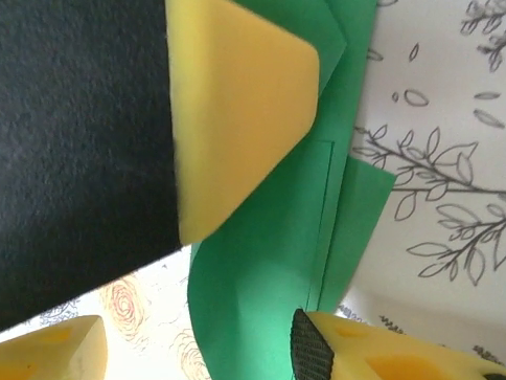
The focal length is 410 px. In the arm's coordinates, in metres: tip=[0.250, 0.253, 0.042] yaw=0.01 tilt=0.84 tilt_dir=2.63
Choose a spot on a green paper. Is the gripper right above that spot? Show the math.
Green paper: at (366, 185)
Where the gripper would land: (272, 297)
Offset right in the picture ≈ 0.025 m
Offset up in the picture ≈ 0.032 m
Picture right, in the arm's axes = (cos(yaw), sin(yaw)) = (cos(0.01), sin(0.01)) = (1.000, 0.010)
Picture up, in the arm's axes = (-sin(yaw), cos(yaw)) = (-0.010, 1.000)
Move = offset right × picture right + offset up × picture up = 0.025 × (1.000, 0.010) + 0.032 × (-0.010, 1.000) = (0.025, 0.032) m
Goal = tip + move = (0.250, 0.253) + (0.025, 0.032) = (0.275, 0.285) m
Length of the move = √(0.025² + 0.032²) = 0.041 m
Lined up (within 0.02 m)? 0.041 ≥ 0.02, so no
